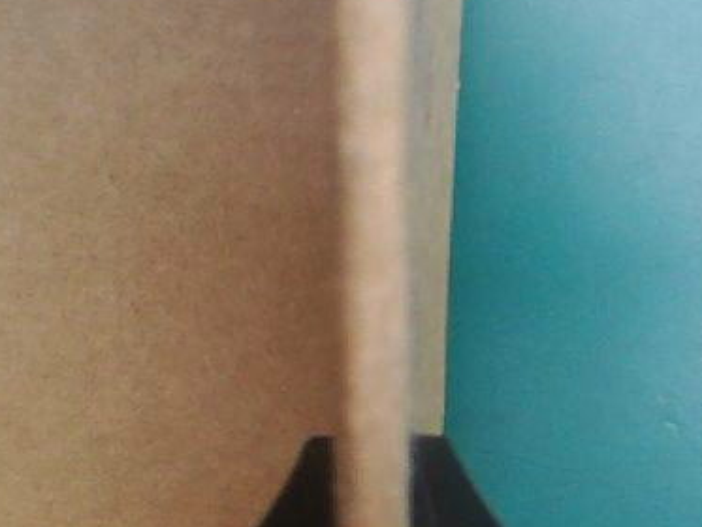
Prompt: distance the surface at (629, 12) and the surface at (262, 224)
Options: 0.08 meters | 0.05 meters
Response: 0.08 meters

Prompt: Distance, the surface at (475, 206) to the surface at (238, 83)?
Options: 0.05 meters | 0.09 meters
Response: 0.05 meters

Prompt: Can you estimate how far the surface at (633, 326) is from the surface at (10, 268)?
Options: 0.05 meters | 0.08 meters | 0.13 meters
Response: 0.13 meters

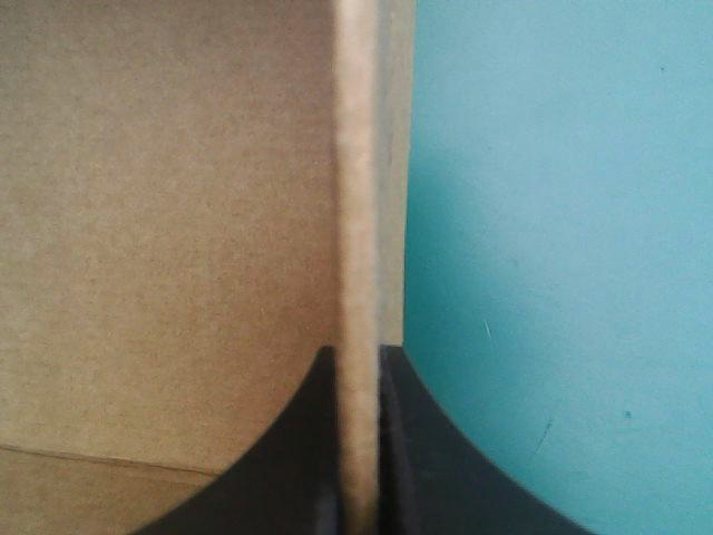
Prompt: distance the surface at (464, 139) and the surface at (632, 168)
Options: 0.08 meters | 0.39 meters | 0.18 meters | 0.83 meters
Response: 0.08 meters

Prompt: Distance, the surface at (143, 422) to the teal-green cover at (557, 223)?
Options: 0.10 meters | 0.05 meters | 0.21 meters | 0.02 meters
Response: 0.21 meters

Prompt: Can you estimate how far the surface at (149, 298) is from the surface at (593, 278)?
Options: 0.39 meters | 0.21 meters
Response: 0.21 meters

